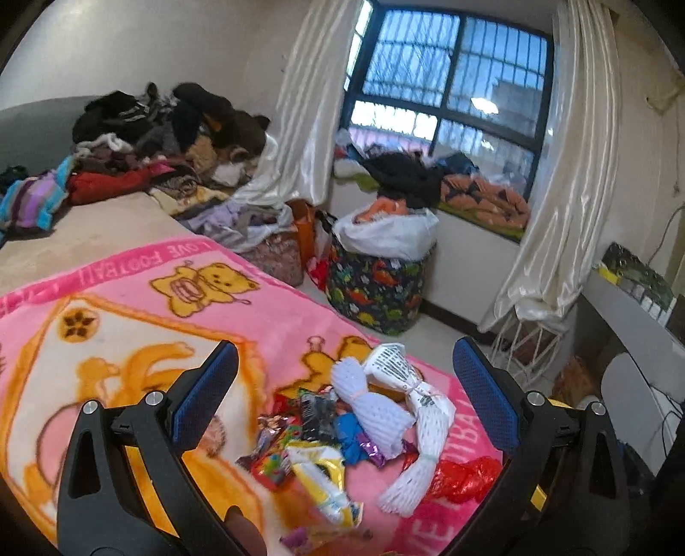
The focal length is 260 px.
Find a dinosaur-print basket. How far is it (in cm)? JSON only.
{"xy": [379, 292], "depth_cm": 122.7}
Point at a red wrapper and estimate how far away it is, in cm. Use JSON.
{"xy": [460, 483], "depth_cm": 20.0}
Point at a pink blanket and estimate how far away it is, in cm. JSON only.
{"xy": [210, 300], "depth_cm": 45.3}
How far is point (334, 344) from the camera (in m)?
0.417
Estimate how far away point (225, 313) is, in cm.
43.1
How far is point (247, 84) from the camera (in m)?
1.845
